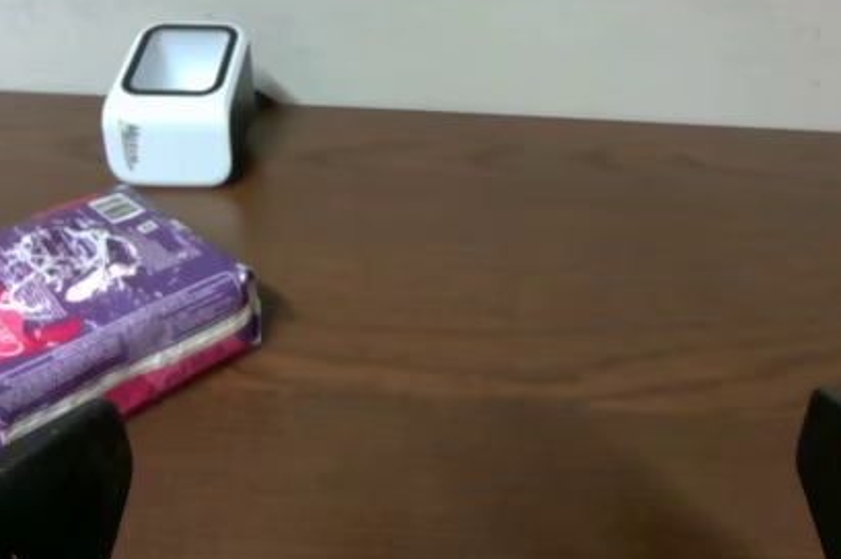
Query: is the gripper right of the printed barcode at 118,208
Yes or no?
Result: Yes.
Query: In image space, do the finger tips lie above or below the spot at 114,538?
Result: Above.
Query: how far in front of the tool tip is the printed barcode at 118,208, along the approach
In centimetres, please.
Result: Approximately 24.7 centimetres.
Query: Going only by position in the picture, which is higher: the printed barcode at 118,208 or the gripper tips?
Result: The printed barcode at 118,208.
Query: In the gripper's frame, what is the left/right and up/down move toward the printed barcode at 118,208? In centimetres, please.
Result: 17.8 centimetres to the left, 7.1 centimetres down.
